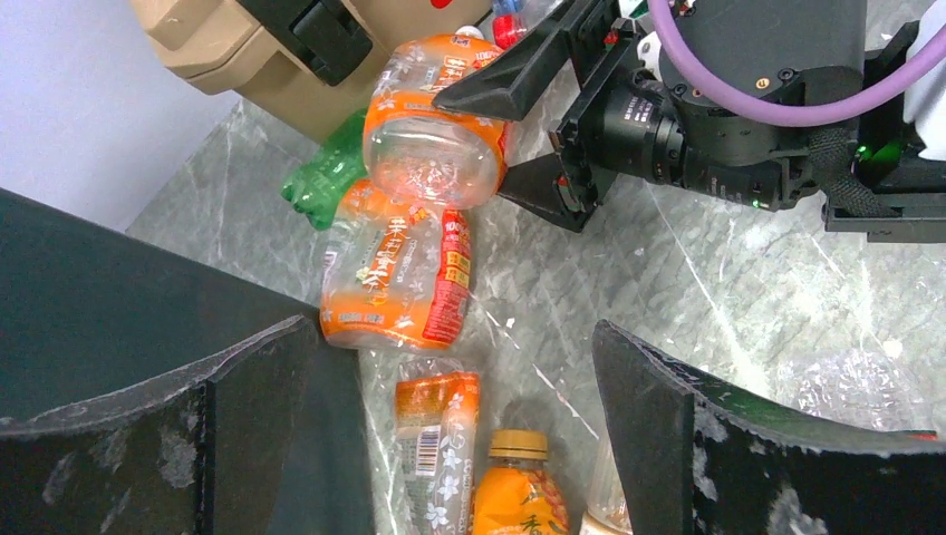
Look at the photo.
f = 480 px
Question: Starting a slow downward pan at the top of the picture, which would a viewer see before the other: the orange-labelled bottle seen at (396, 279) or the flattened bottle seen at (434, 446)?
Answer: the orange-labelled bottle

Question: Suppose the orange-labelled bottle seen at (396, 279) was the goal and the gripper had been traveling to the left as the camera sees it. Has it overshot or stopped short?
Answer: stopped short

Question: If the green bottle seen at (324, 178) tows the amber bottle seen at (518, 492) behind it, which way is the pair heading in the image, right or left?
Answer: left

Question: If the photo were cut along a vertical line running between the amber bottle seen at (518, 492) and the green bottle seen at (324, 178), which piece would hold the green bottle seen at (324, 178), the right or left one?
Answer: left

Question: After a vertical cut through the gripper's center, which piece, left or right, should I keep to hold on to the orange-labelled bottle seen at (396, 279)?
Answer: left

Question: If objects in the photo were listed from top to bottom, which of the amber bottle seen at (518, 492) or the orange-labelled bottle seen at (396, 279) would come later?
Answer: the amber bottle

